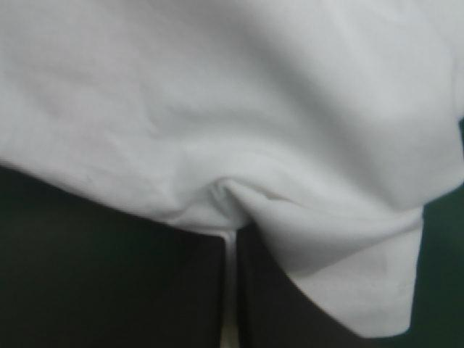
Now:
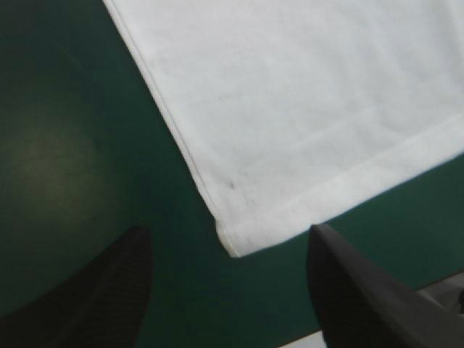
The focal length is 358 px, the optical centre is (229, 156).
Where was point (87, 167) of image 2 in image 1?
out of view
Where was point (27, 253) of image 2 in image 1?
out of view
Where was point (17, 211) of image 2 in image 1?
out of view
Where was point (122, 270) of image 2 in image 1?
on the gripper
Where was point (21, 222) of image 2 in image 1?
out of view
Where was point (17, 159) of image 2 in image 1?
out of view
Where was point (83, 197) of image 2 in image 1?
out of view
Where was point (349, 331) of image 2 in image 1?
on the gripper
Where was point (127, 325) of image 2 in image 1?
on the gripper
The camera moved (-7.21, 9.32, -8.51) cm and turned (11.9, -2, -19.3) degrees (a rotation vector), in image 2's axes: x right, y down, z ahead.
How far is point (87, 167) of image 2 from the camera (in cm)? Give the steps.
In image 1: out of view, so can't triangulate
Depth by eye ~ 18.3 cm
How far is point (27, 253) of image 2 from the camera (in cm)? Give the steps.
In image 1: out of view, so can't triangulate
Depth by eye ~ 18.6 cm
